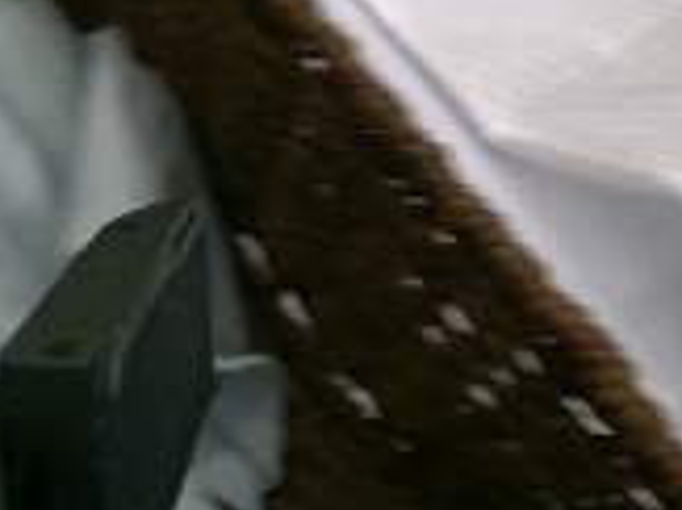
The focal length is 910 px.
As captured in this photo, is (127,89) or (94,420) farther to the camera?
(127,89)

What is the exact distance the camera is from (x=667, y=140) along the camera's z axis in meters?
0.33

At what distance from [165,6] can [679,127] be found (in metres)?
0.20

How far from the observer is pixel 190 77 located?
232mm

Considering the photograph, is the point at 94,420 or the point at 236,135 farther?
the point at 236,135

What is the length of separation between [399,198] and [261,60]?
45mm

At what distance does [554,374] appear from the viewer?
0.589 ft

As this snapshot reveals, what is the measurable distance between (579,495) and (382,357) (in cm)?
6.0

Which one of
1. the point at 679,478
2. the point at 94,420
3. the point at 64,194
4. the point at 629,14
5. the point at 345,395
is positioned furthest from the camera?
the point at 629,14

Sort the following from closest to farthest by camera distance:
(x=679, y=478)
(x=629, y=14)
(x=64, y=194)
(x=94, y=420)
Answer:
(x=94, y=420) → (x=679, y=478) → (x=64, y=194) → (x=629, y=14)

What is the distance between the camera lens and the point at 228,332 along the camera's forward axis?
0.25 m

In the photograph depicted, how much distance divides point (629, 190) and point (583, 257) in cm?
3.4

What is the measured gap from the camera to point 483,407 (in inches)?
8.14

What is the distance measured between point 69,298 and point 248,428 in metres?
0.16

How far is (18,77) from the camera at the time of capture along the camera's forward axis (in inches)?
8.41

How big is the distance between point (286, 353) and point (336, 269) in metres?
0.05

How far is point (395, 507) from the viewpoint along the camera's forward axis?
25.8 cm

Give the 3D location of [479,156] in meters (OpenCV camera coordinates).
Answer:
(0.048, -0.034, 0.312)

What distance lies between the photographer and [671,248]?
0.32m

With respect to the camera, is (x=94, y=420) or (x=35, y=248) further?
(x=35, y=248)

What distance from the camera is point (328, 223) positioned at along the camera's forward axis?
217mm

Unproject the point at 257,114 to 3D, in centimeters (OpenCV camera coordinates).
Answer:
(-2.0, -3.3, 21.7)

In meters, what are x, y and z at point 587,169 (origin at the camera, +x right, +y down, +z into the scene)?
(0.088, -0.030, 0.319)
